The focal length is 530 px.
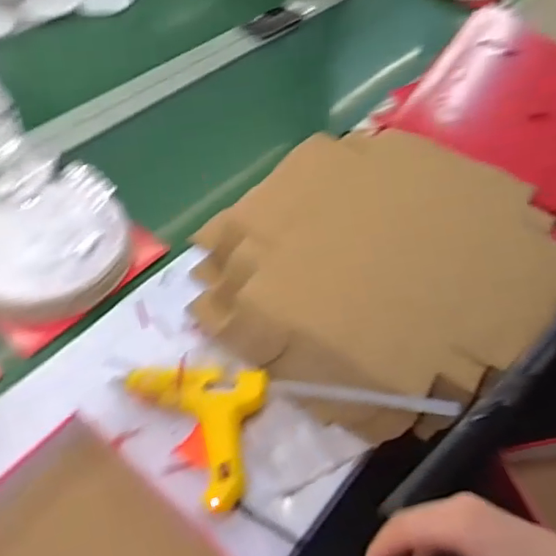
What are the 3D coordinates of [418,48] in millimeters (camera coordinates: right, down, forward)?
(412, -675, 1550)

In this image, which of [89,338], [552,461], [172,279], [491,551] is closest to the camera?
[491,551]

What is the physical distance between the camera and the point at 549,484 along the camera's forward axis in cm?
76.4

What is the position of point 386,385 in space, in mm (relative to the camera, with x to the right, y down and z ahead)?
(121, 120, 592)

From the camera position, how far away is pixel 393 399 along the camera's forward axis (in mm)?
555

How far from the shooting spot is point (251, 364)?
1.928 feet

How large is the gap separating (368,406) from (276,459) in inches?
4.36

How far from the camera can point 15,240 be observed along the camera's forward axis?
655mm

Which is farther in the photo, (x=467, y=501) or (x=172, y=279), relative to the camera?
(x=172, y=279)

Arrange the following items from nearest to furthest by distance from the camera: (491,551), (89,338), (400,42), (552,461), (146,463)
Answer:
(491,551) < (146,463) < (89,338) < (552,461) < (400,42)

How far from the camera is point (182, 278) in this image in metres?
0.689

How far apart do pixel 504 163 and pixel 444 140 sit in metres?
0.140

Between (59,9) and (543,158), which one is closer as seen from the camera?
(543,158)

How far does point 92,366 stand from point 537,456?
63.6cm

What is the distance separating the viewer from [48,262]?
649mm

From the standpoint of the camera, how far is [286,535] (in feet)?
1.681

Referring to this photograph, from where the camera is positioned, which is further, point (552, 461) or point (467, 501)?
point (552, 461)

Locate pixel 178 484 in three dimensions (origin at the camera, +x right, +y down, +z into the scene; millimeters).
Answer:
(-102, 212, 543)

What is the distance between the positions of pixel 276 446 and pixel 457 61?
2.016 feet

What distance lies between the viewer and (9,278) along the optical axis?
2.113ft

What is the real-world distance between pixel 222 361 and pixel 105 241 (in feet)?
0.704

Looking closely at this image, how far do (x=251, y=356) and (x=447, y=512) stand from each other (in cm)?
28.7

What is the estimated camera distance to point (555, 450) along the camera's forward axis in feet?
2.451
